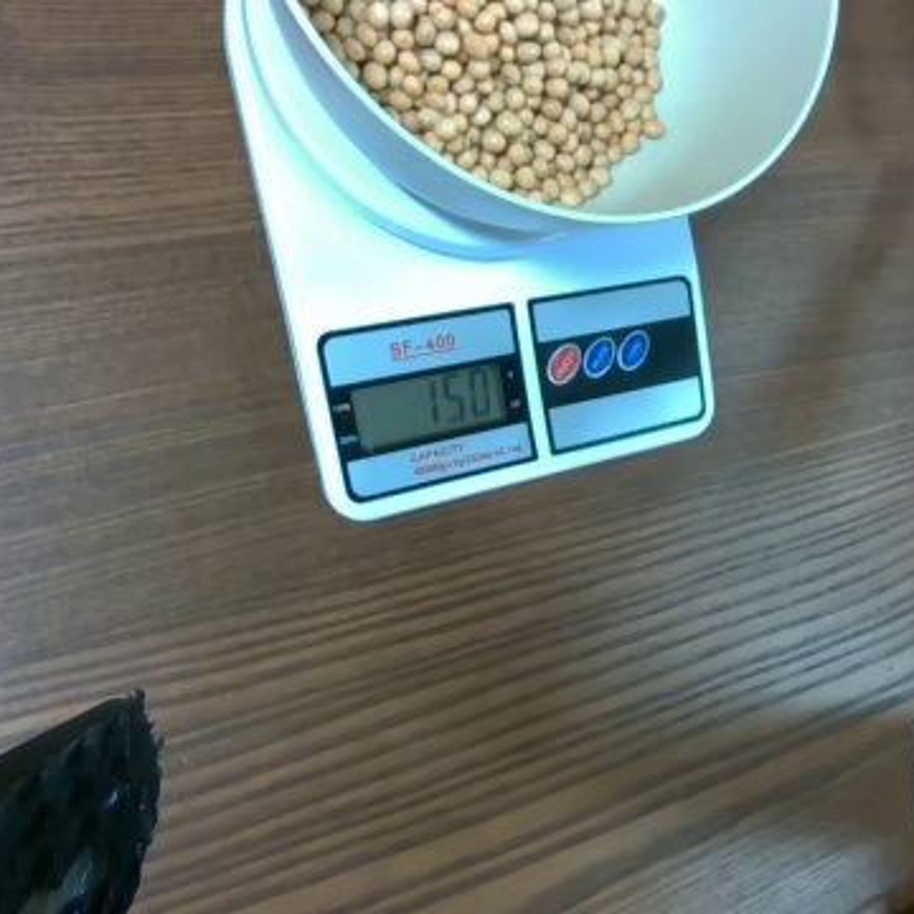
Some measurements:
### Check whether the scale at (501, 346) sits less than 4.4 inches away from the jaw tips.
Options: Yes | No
No

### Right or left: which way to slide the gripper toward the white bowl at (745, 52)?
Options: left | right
right

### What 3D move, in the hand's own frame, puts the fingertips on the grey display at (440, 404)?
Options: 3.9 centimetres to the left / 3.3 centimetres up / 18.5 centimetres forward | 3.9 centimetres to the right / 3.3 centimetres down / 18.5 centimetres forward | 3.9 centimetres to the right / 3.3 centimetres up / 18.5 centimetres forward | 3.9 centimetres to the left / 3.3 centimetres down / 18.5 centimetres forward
3.9 centimetres to the left / 3.3 centimetres down / 18.5 centimetres forward

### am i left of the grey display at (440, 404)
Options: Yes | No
No

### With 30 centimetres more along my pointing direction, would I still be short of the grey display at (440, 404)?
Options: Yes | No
No

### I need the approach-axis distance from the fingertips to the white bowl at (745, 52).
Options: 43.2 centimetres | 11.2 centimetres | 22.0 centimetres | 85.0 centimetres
22.0 centimetres

